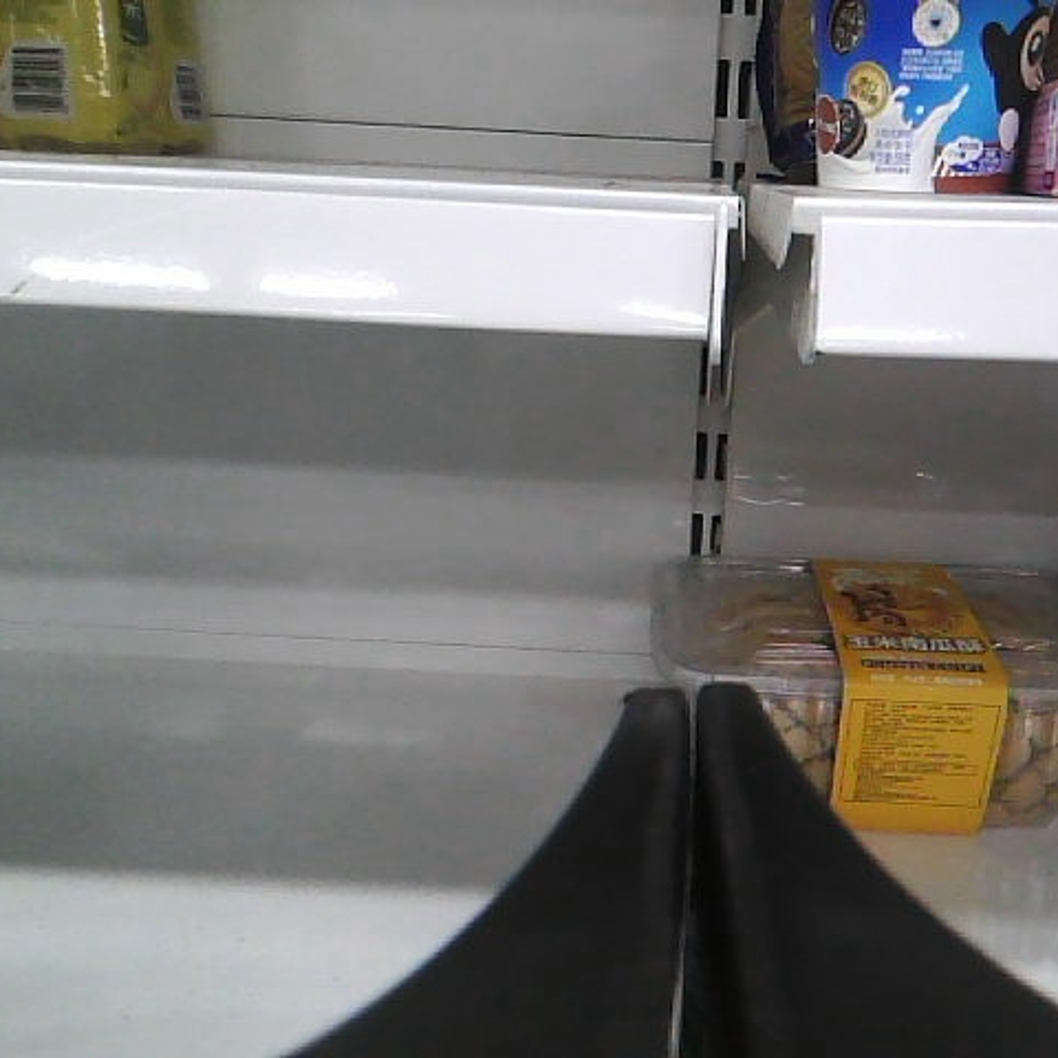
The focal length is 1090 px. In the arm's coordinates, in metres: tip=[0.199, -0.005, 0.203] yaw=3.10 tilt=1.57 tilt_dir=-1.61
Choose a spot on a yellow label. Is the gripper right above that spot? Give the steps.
Yellow label: pixel (907, 686)
Spot straight below the gripper: below the picture
Error right in the picture ≈ 0.113 m
Error up in the picture ≈ 0.313 m
Picture right, in the arm's axes = (cos(yaw), sin(yaw)) = (cos(3.10), sin(3.10)) = (-0.999, 0.042)
Picture up, in the arm's axes = (-sin(yaw), cos(yaw)) = (-0.042, -0.999)
Move = error right × picture right + error up × picture up = 0.113 × (-0.999, 0.042) + 0.313 × (-0.042, -0.999) = (-0.126, -0.308) m
Goal = tip + move = (0.199, -0.005) + (-0.126, -0.308) = (0.073, -0.313) m
Length of the move = √((-0.126)² + (-0.308)²) = 0.333 m
Lined up (within 0.02 m)? 0.333 ≥ 0.02, so no
